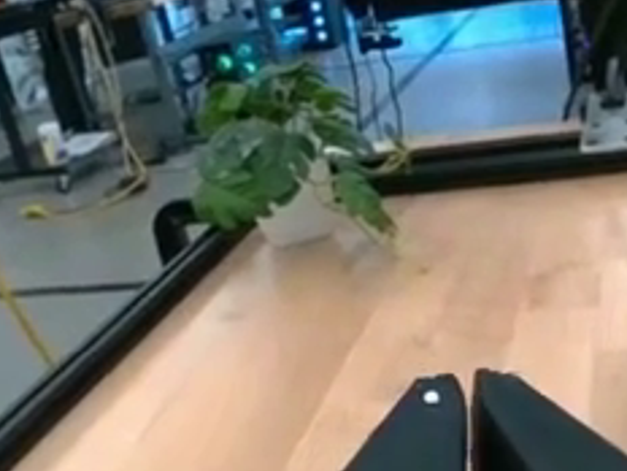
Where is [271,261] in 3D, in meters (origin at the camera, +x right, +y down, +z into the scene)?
(-0.031, 0.020, 0.683)

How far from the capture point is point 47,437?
0.503 meters

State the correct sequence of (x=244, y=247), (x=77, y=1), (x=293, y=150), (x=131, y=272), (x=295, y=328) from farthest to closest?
(x=77, y=1) → (x=131, y=272) → (x=244, y=247) → (x=293, y=150) → (x=295, y=328)

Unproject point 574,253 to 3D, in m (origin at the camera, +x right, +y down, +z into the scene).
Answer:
(0.175, 0.012, 0.576)

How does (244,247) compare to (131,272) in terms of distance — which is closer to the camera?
(244,247)

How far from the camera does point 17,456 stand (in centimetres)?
48.3

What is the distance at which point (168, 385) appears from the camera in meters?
0.530

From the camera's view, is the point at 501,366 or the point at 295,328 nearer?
the point at 501,366

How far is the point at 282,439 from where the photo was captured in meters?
0.444

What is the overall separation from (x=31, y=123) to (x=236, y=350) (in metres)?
3.903

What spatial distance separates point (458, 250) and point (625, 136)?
0.199 m

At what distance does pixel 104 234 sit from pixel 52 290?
519mm

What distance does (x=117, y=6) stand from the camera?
392.8 centimetres

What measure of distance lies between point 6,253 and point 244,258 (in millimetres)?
3032

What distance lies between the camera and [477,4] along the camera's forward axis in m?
1.172

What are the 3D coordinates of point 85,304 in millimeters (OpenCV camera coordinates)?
(-710, 217, 2796)

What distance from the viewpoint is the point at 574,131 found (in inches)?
30.08

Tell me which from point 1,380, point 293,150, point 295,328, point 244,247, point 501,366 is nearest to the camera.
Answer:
point 501,366

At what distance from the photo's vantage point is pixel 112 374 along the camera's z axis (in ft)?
1.834

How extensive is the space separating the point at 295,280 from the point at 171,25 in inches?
162.26

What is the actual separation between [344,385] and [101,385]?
16.1 centimetres

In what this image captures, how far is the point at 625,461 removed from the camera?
0.076 m

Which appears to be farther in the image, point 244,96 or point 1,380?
point 1,380
